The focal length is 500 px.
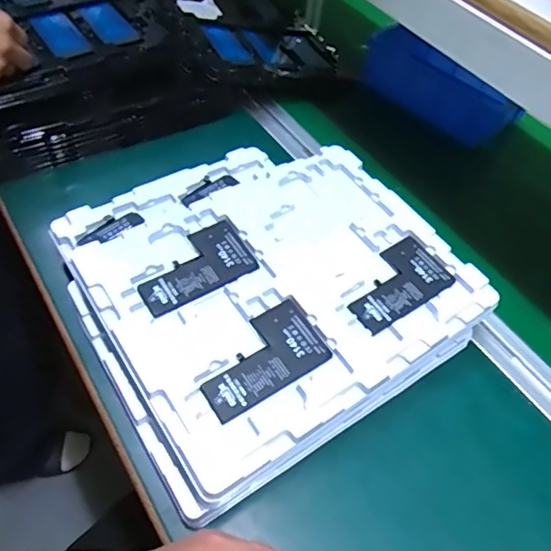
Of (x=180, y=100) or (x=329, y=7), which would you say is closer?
(x=180, y=100)

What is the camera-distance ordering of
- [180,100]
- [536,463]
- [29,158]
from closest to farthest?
[536,463], [29,158], [180,100]

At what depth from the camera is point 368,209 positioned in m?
0.456

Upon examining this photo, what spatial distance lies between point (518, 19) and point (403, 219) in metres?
0.175

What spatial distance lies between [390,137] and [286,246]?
0.991 feet

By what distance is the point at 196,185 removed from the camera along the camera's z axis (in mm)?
483

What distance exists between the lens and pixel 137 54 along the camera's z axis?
1.842 ft

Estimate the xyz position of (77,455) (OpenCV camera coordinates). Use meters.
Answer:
(-0.396, 0.361, 1.010)

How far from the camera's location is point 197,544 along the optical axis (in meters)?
0.290

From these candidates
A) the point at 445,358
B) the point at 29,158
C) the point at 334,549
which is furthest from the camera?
the point at 29,158

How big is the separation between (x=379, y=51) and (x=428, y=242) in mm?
326

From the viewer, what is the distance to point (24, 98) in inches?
20.13

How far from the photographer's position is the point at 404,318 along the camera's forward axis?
1.295 ft

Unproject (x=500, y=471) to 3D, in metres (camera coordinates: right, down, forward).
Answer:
(0.169, 0.147, 0.376)

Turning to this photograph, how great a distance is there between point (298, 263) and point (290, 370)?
0.095m

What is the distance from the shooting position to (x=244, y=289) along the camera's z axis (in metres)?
0.394

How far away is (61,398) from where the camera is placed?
41.31 inches

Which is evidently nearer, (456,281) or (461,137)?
(456,281)

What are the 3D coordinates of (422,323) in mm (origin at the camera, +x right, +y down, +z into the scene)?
(115, 37, 391)

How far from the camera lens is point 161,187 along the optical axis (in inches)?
18.76

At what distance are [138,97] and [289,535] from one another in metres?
0.463

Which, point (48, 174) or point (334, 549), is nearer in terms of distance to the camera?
point (334, 549)

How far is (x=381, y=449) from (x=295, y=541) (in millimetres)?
90
